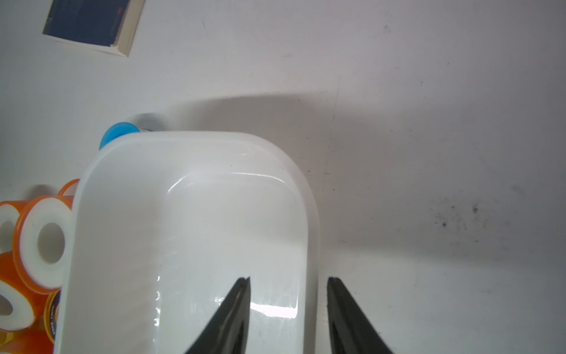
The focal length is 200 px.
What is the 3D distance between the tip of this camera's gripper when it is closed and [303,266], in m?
0.064

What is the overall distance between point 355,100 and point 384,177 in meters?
0.061

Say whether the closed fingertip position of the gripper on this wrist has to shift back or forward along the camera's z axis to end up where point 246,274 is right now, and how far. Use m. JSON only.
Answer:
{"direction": "forward", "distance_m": 0.069}

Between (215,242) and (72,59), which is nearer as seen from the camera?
(215,242)

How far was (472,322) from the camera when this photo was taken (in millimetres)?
133

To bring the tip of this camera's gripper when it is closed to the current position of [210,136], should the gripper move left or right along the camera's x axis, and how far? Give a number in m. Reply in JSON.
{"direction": "left", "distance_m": 0.043}

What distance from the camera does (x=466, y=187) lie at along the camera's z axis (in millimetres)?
139

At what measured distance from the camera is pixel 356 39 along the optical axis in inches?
6.45

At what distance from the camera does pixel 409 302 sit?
0.142 m

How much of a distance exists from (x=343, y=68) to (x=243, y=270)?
17.6cm

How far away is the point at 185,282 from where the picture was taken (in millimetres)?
176

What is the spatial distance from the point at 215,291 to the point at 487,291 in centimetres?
19.9

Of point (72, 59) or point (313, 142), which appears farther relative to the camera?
point (72, 59)

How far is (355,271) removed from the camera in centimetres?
15.1

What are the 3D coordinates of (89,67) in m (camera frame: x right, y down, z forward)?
(-0.229, -0.119, 0.232)

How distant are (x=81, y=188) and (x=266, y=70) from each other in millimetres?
160

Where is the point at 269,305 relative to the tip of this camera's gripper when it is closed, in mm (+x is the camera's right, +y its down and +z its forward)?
(-13, 46, 64)

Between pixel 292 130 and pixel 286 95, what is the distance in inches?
1.18

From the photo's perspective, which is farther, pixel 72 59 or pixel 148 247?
pixel 72 59

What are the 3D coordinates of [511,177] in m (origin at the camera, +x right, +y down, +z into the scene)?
(0.153, 0.001, 0.134)

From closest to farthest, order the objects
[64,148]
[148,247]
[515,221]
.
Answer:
[515,221]
[148,247]
[64,148]

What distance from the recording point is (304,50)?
0.568ft

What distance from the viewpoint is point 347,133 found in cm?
16.0

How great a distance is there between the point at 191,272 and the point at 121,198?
3.14 inches

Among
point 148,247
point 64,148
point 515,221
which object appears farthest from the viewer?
point 64,148

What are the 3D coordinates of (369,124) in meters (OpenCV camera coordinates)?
(0.067, -0.038, 0.157)

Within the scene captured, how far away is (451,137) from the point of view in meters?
0.143
